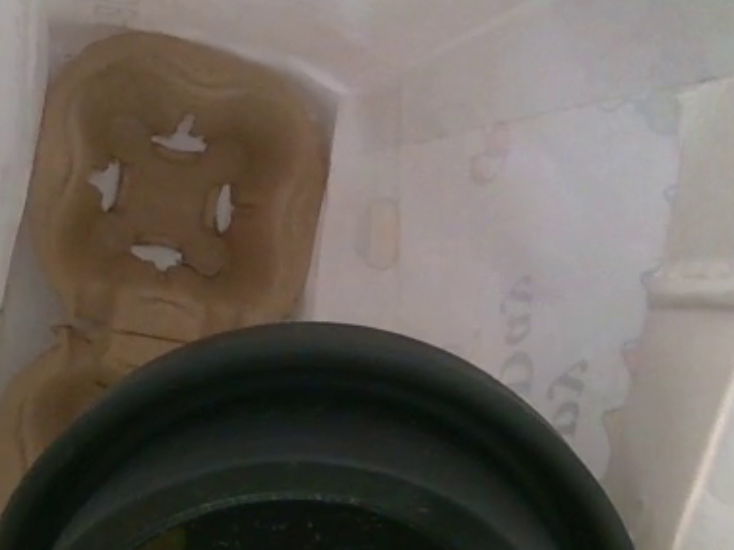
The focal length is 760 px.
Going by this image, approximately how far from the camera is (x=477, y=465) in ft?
0.281

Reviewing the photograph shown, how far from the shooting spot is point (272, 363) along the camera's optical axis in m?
0.088

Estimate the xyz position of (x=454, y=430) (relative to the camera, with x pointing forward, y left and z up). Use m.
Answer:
(0.090, -0.010, -0.019)

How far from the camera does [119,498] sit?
7.5 centimetres

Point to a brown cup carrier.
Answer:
[179,198]

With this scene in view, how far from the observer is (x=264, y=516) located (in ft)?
0.258

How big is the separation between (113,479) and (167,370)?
0.046 ft

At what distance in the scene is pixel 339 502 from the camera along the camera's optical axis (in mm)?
75

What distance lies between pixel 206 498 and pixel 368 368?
25 millimetres

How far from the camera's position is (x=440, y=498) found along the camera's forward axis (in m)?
0.076

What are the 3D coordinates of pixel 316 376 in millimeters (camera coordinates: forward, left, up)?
(88, 6, -12)

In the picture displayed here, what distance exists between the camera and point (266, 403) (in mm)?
87

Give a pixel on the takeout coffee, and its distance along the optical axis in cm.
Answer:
(305, 510), 7.9 cm

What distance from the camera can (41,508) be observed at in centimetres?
8.7
